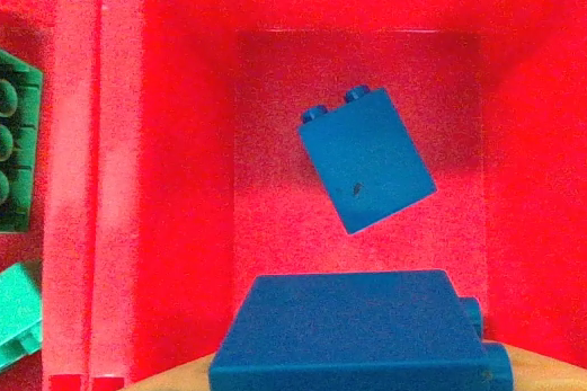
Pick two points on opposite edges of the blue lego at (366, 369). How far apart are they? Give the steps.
Physical size ≈ 4.4 cm
Edges: (210, 369), (510, 369)
Size in the image = 510 − 210 = 300 px
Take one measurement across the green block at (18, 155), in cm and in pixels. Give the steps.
Physical size ≈ 6.2 cm
Edges: (18, 60), (18, 231)
Size in the image = 231 − 60 = 171 px
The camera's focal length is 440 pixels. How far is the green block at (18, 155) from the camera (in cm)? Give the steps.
Distance from the camera = focal length × physical size ÷ size in the image = 440 × 6.2 ÷ 171 = 16.0 cm
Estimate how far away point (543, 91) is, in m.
0.12
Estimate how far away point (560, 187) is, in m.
0.12
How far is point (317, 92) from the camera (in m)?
0.17
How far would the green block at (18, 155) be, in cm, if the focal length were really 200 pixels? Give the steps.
Distance from the camera = focal length × physical size ÷ size in the image = 200 × 6.2 ÷ 171 = 7.3 cm
